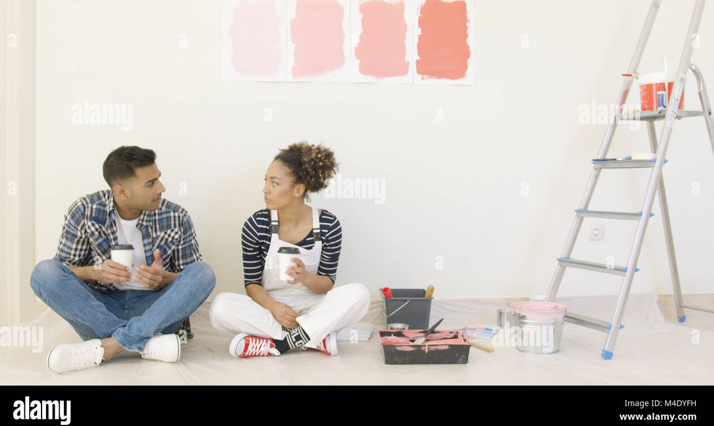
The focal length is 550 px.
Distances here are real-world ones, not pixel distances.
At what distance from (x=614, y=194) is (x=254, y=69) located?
2124 millimetres

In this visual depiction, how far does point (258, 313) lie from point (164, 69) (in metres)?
1.41

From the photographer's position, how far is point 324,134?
2.95m

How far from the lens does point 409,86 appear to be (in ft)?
9.85

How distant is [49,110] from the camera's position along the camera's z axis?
279cm

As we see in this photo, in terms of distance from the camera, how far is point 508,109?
3084 millimetres

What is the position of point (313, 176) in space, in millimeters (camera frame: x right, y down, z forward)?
(-195, -162, 2482)

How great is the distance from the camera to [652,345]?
254cm

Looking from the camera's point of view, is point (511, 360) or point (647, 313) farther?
point (647, 313)

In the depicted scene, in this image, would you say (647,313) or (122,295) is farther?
(647,313)

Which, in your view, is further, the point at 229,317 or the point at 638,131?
the point at 638,131

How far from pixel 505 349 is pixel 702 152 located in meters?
1.79

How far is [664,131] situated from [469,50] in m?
1.08

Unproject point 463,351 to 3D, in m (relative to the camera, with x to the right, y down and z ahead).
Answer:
(0.42, 0.55, 2.20)

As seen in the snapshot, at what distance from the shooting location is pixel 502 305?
3056 millimetres

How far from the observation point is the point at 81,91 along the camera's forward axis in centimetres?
281

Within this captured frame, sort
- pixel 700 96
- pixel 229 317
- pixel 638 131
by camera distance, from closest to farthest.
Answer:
pixel 229 317 → pixel 700 96 → pixel 638 131

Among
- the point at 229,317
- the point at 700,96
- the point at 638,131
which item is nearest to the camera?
the point at 229,317

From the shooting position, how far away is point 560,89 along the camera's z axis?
3.13 m

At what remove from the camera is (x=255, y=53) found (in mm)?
2890

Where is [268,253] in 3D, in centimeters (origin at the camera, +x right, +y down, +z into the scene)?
(-40, 18, 249)

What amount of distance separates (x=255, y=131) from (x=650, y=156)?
189 centimetres

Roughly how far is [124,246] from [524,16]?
7.87 ft
